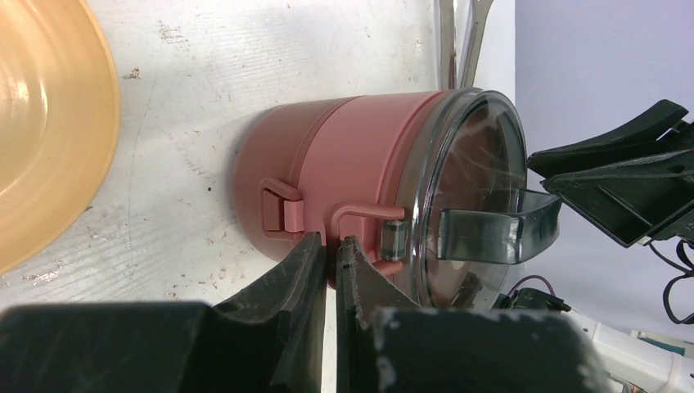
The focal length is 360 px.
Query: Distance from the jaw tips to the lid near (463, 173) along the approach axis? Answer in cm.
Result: approximately 4.6 centimeters
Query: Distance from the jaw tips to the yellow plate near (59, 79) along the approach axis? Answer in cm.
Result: approximately 9.3 centimeters
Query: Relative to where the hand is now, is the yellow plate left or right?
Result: left
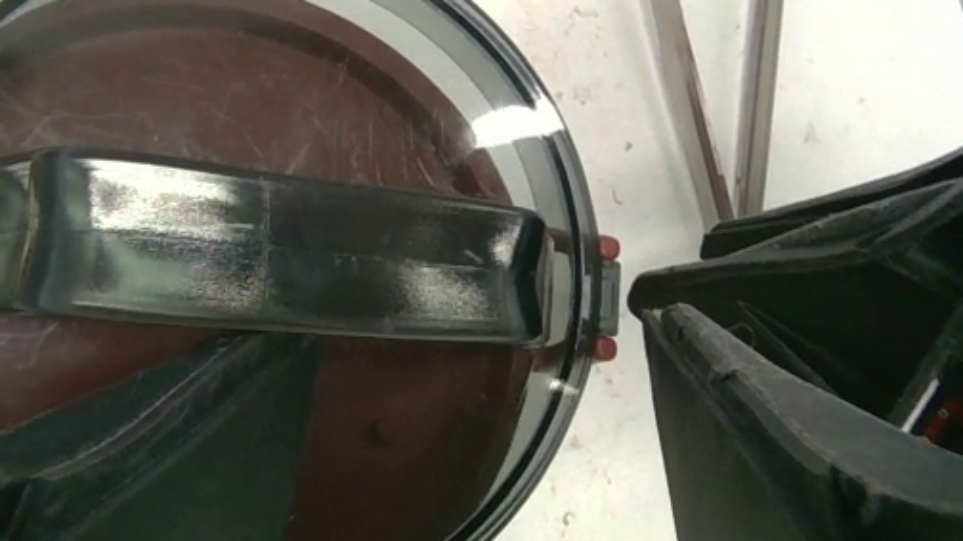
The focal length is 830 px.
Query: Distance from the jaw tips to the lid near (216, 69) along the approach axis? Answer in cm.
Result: approximately 4.1 centimeters
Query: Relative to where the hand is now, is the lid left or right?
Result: left
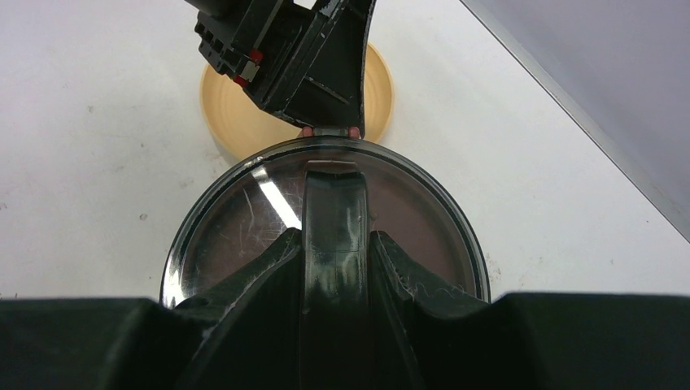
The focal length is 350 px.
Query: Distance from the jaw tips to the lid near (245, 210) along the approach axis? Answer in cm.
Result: approximately 1.8 centimeters
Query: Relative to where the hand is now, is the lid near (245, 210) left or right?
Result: left
